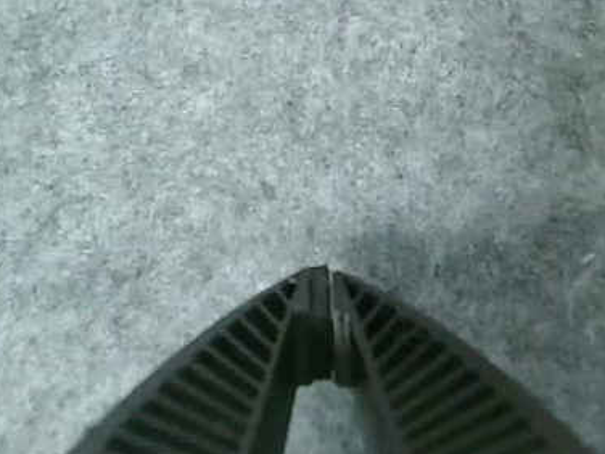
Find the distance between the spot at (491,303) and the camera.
It's 15.4 cm away.
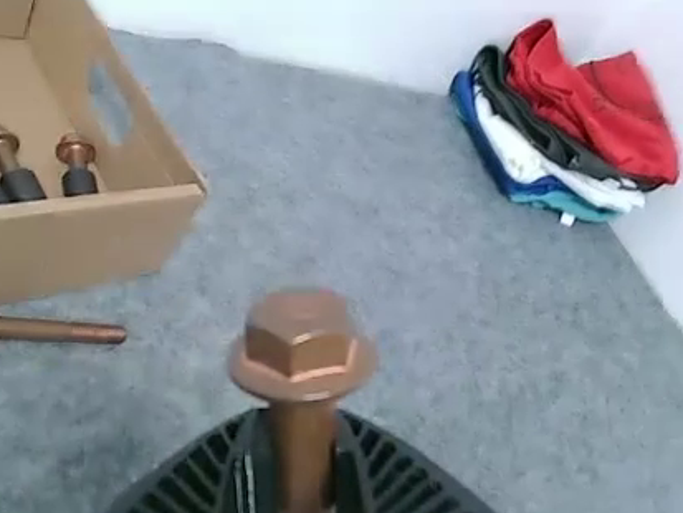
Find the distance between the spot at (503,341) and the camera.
It's 53.9 cm away.
